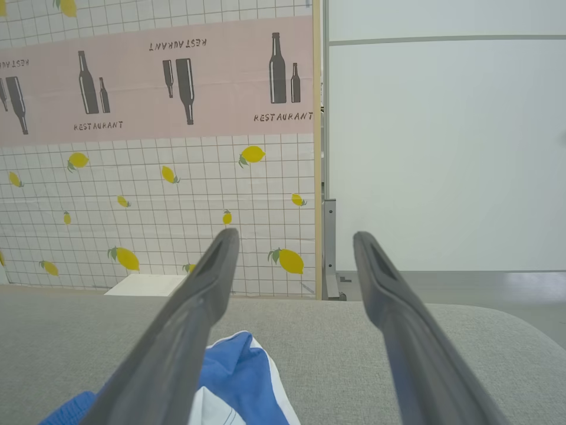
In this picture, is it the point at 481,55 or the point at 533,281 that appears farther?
the point at 533,281

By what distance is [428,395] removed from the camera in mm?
57

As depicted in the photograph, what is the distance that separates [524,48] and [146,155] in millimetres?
1233

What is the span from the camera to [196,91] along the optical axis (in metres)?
0.860

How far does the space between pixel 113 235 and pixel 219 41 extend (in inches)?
28.92

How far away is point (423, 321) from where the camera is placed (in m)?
0.071

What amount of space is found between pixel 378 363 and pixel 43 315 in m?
0.499

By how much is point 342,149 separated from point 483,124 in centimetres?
46.3

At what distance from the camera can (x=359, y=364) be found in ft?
1.078

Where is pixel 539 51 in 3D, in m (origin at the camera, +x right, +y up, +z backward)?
(0.799, 0.500, -0.866)

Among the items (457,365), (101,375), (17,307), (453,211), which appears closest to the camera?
(457,365)

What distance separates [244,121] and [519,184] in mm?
944

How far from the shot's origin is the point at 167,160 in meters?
0.930

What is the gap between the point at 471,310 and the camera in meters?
0.441

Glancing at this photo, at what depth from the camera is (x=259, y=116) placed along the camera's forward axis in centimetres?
85.9

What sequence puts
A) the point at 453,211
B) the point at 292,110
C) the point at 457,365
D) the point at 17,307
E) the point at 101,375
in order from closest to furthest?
1. the point at 457,365
2. the point at 101,375
3. the point at 17,307
4. the point at 292,110
5. the point at 453,211

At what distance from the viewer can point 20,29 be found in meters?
0.862

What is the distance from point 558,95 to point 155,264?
1451 millimetres

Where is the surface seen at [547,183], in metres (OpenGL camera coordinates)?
(0.902, 0.100, -0.966)

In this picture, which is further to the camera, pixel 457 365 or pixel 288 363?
pixel 288 363

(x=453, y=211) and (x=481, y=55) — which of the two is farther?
(x=453, y=211)

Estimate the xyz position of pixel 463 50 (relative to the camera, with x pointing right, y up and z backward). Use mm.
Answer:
(567, 509, -894)

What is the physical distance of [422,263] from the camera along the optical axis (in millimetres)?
1098
